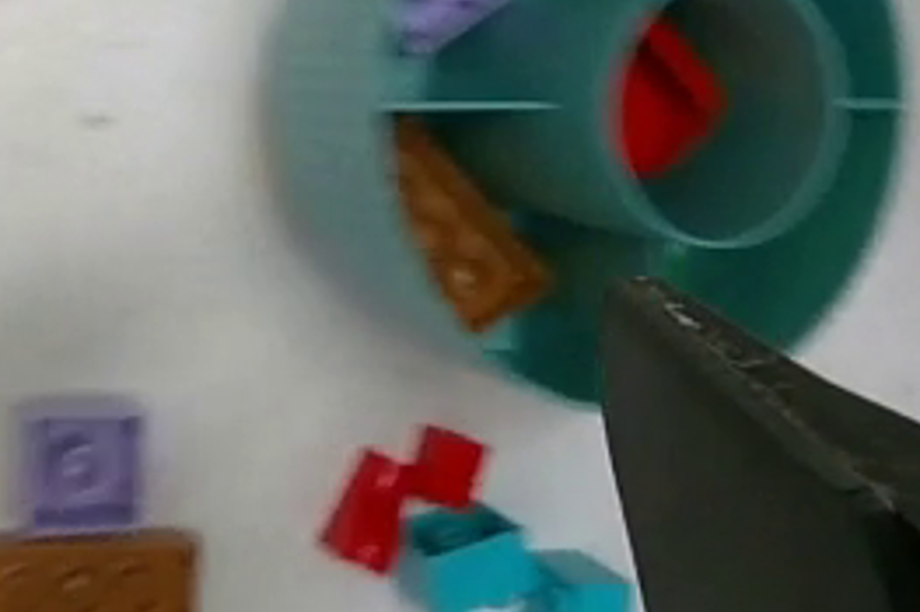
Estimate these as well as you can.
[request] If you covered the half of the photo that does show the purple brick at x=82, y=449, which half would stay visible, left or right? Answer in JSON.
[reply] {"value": "right"}
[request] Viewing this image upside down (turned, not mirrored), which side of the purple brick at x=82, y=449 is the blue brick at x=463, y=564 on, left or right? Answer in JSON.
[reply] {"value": "left"}
